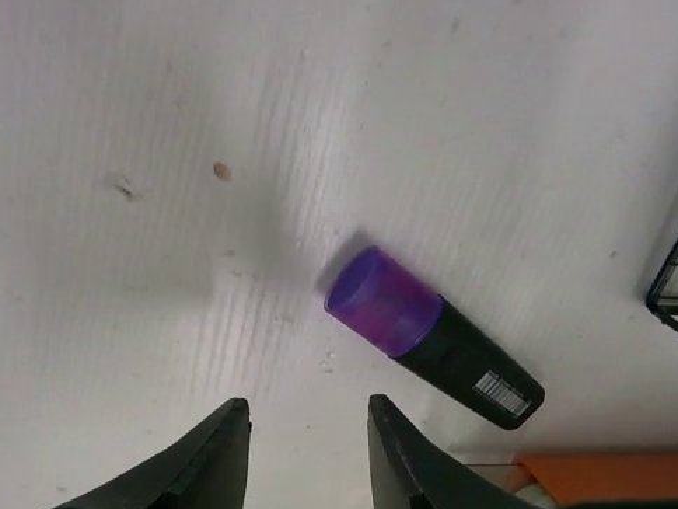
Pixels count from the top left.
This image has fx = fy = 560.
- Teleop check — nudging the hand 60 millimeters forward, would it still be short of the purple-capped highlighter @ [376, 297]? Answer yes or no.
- No
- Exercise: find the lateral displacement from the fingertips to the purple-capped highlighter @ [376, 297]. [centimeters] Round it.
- Right by 2 centimeters
